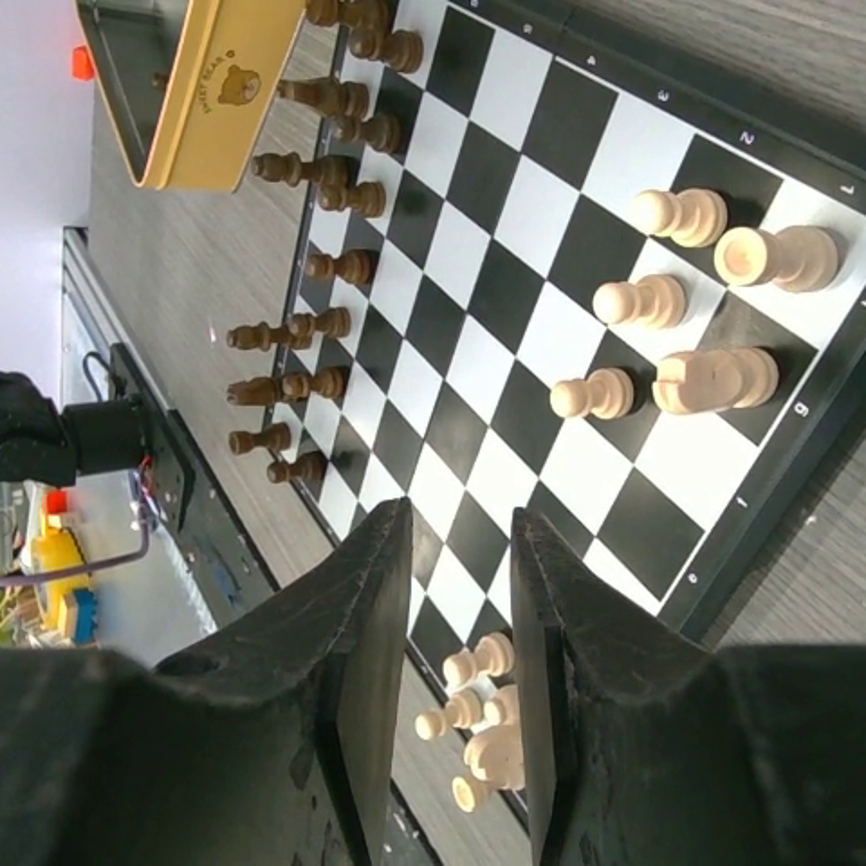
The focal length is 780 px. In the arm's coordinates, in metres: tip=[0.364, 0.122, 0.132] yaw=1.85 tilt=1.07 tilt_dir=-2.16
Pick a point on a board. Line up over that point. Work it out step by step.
Board: at (560, 116)
Going straight down, the gripper lands at: (750, 459)
Offset right in the picture ≈ -0.074 m
Offset up in the picture ≈ 0.104 m
Picture right, in the arm's axes = (cos(yaw), sin(yaw)) = (cos(1.85), sin(1.85)) = (-0.276, 0.961)
Picture up, in the arm's axes = (-sin(yaw), cos(yaw)) = (-0.961, -0.276)
Move = offset right × picture right + offset up × picture up = -0.074 × (-0.276, 0.961) + 0.104 × (-0.961, -0.276) = (-0.080, -0.100) m
New position = tip + move = (0.364, 0.122) + (-0.080, -0.100) = (0.284, 0.022) m
Distance to move = √((-0.080)² + (-0.100)²) = 0.128 m
Already lined up (within 0.02 m)? 0.128 ≥ 0.02, so no
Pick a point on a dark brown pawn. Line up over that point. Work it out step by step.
Dark brown pawn: at (396, 46)
Going straight down, the gripper lands at: (750, 459)
Offset right in the picture ≈ -0.157 m
Offset up in the picture ≈ 0.146 m
Picture right, in the arm's axes = (cos(yaw), sin(yaw)) = (cos(1.85), sin(1.85)) = (-0.276, 0.961)
Picture up, in the arm's axes = (-sin(yaw), cos(yaw)) = (-0.961, -0.276)
Move = offset right × picture right + offset up × picture up = -0.157 × (-0.276, 0.961) + 0.146 × (-0.961, -0.276) = (-0.097, -0.191) m
New position = tip + move = (0.364, 0.122) + (-0.097, -0.191) = (0.267, -0.069) m
Distance to move = √((-0.097)² + (-0.191)²) = 0.214 m
Already lined up (within 0.02 m)? 0.214 ≥ 0.02, so no
